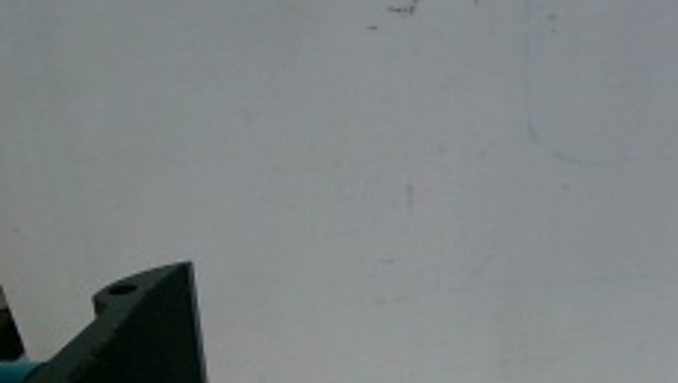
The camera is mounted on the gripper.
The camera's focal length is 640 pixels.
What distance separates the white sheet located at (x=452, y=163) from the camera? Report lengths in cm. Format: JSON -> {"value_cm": 34.1}
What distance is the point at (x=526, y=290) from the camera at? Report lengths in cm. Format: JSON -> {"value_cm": 36.4}
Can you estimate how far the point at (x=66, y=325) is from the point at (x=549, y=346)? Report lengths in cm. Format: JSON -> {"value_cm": 29.1}
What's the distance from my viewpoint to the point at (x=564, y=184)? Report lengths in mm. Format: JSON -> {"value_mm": 340}
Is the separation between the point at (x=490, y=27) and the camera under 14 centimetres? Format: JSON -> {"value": false}
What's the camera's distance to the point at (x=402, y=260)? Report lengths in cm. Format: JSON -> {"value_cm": 36.2}
